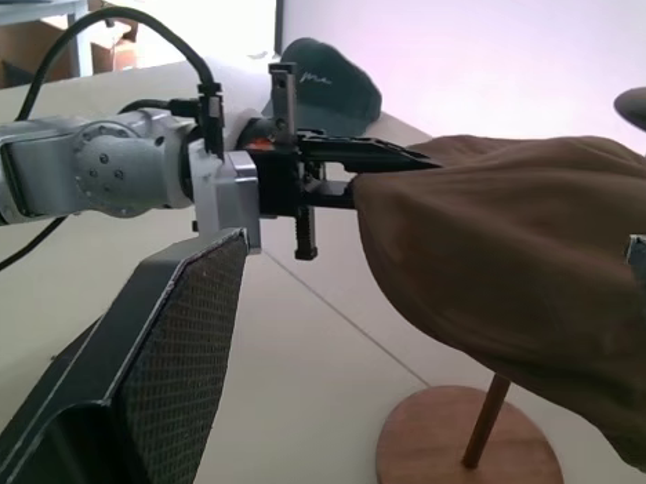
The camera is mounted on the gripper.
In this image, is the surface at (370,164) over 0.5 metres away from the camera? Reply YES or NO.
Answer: NO.
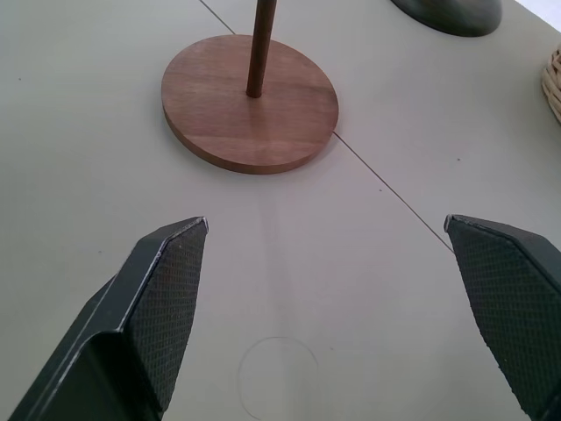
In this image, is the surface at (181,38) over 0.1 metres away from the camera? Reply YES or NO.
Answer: YES.
